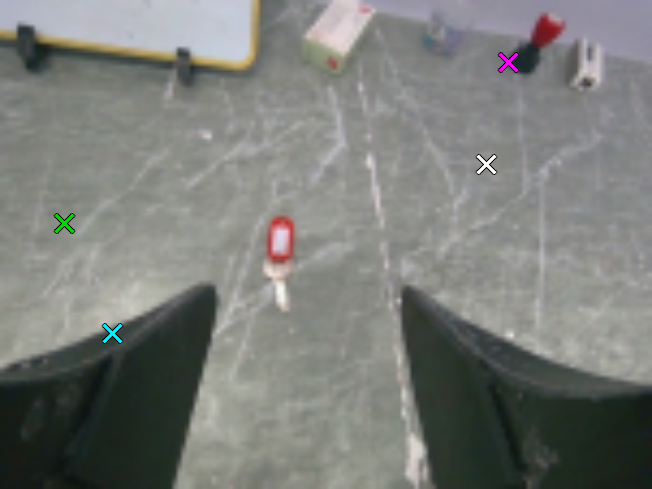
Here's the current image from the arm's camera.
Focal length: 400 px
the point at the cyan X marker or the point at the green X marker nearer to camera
The point at the cyan X marker

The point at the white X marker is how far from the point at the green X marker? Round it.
~45 cm

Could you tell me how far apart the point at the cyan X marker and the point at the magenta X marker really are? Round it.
~67 cm

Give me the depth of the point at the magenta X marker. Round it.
~60 cm

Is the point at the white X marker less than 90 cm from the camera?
Yes

